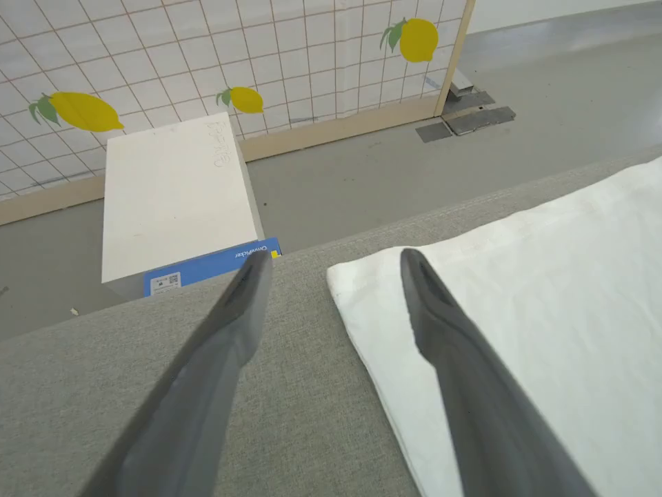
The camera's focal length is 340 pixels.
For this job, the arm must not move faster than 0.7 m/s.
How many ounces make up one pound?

16 ounces

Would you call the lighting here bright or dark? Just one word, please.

Bright

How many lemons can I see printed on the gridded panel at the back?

There are three lemons on the panel.

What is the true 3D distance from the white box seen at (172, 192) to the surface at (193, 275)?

155 millimeters

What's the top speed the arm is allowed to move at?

0.7 m/s

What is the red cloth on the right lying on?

The cloth is actually white, and it lies on a grey surface.

